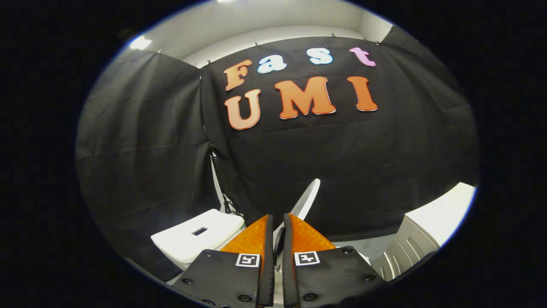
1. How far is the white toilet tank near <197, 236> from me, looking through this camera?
Estimated at 346 millimetres.
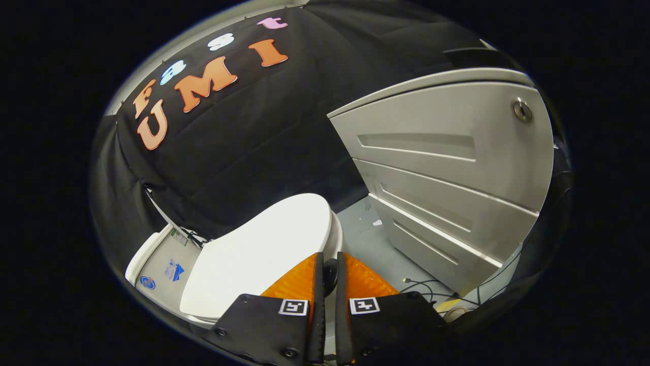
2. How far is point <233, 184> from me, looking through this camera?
Estimated at 997 millimetres.
